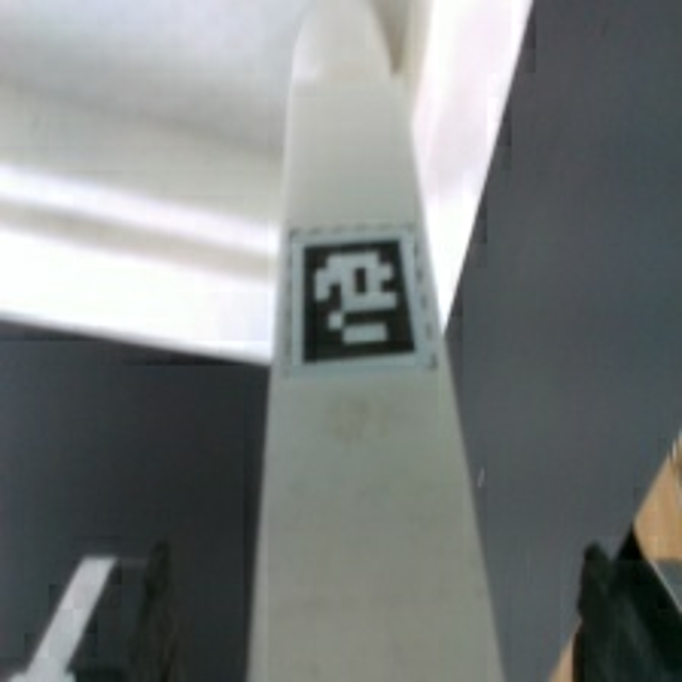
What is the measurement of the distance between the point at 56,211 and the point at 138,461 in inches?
3.94

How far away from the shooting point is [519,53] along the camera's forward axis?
0.557ft

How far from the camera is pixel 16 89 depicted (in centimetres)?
15.9

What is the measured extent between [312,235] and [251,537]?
178 millimetres

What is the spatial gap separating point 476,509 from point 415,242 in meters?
0.185

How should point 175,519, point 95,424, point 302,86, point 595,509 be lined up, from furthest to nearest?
point 595,509
point 175,519
point 95,424
point 302,86

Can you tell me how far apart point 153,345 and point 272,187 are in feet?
0.251

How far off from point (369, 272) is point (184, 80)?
9.5 centimetres

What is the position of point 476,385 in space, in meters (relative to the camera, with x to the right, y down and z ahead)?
(0.063, 0.013, 0.231)

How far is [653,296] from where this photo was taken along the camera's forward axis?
0.219 m

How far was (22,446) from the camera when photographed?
22.4 cm

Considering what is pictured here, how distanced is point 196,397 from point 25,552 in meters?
0.114

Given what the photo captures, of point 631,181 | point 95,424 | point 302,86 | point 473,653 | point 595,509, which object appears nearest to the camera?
point 473,653

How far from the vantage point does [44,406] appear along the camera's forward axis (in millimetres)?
216

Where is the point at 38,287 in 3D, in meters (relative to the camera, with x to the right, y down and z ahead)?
(-0.100, -0.009, 0.157)

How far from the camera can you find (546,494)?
0.878ft

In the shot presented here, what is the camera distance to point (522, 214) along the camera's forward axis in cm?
19.6

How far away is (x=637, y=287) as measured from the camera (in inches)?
8.51

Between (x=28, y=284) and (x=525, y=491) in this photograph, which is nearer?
(x=28, y=284)

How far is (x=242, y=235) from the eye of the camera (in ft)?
0.526

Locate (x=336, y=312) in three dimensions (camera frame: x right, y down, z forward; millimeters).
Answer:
(-2, -3, 94)

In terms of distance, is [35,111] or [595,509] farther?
[595,509]

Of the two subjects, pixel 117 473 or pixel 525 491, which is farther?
pixel 525 491
